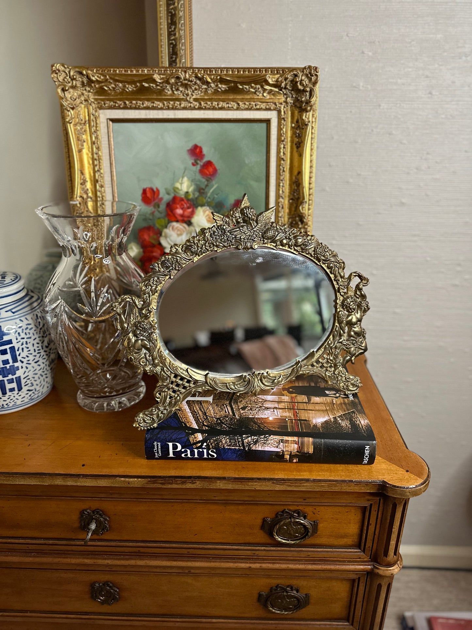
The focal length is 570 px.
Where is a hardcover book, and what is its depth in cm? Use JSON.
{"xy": [267, 427], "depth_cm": 83.0}
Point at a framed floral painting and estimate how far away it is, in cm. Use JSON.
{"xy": [190, 144], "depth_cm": 101.6}
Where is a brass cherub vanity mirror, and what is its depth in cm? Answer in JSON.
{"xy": [244, 312], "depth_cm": 86.6}
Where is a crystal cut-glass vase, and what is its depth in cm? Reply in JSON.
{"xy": [92, 300], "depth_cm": 92.8}
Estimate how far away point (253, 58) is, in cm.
103.1
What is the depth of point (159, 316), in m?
0.851
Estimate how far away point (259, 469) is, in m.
0.825
